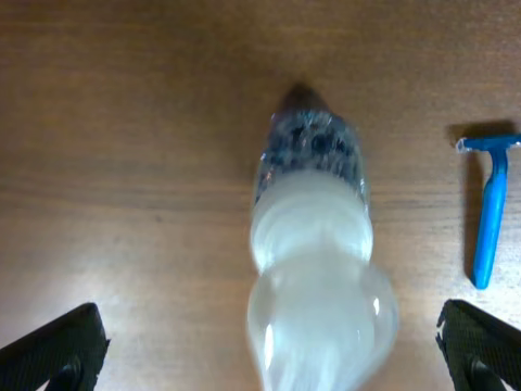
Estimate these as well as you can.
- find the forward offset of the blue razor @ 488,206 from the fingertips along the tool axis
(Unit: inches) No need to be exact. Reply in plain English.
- Looks like 5 inches.
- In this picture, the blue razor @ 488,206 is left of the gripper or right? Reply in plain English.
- Right, that's it.
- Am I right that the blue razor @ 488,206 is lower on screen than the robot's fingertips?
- No.
